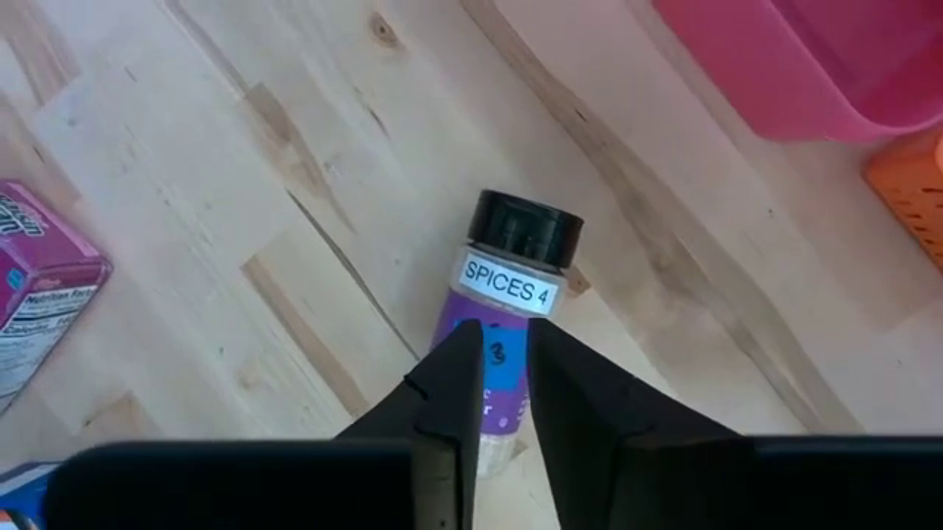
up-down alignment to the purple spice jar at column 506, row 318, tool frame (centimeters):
down 3
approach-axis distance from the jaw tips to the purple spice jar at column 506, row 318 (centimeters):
7
